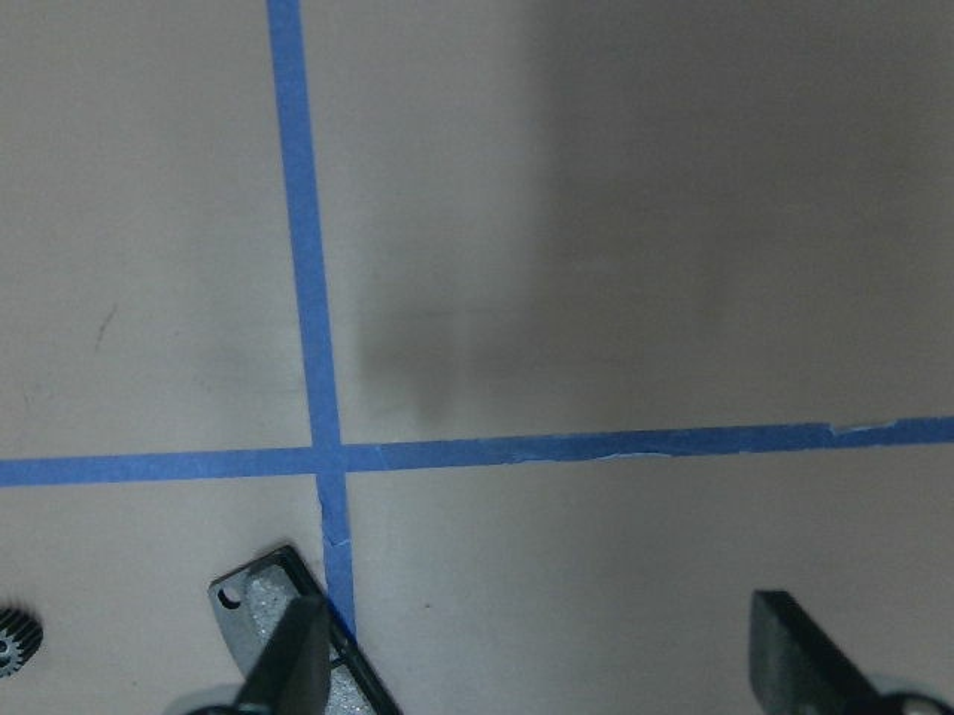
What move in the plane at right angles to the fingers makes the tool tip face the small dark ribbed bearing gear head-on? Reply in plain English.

The sideways and vertical offset from the gripper's axis to the small dark ribbed bearing gear is 17.7 centimeters to the left and 5.0 centimeters down.

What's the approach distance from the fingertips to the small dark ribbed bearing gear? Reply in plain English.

Along the gripper's pointing direction, the small dark ribbed bearing gear lies ahead of the fingertips by 7.9 centimeters.

